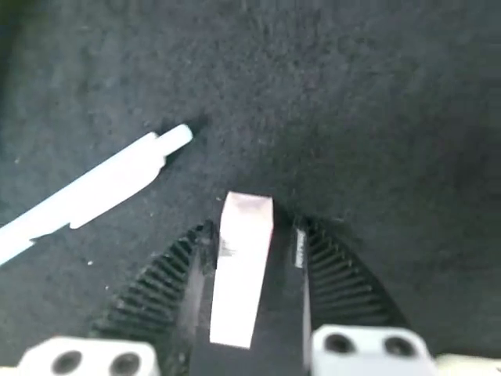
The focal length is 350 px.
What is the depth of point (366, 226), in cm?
12.8
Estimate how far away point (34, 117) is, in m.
0.116
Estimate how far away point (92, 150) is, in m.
0.120
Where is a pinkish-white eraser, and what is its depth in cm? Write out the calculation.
Position in the image: (239, 282)
Opposite edges: (217, 267), (263, 274)
Apparent size = sqrt((263 - 217)^2 + (274 - 267)^2) = 47 px
Physical size: about 1.7 cm
Depth = focal length * physical size / apparent size = 350 * 1.7 / 47 = 12.7 cm
